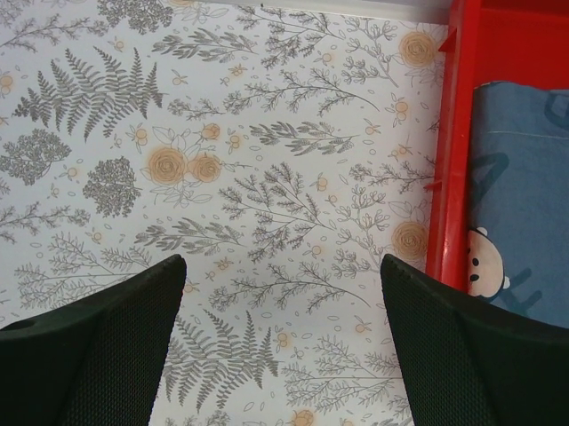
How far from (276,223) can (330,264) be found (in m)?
0.068

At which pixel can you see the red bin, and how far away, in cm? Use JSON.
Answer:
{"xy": [450, 160], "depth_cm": 28.4}

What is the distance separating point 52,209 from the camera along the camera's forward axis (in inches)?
13.98

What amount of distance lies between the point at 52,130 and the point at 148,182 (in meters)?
0.117

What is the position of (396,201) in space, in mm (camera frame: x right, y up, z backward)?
(115, 15, -357)

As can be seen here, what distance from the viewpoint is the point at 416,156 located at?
0.360 metres

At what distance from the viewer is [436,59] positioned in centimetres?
36.5

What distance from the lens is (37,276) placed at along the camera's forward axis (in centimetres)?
35.1

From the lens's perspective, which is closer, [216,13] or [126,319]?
[126,319]

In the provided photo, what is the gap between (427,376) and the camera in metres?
0.101

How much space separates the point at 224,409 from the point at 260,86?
13.00 inches

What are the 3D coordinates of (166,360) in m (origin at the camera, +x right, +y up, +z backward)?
(-0.118, -0.144, -0.347)

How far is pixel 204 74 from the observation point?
36.4 cm

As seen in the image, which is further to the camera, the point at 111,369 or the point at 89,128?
the point at 89,128

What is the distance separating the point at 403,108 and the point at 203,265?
26.2 centimetres

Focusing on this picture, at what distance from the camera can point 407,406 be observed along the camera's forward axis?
345 mm

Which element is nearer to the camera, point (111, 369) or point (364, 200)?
point (111, 369)

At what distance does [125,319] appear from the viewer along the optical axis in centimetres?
9.5
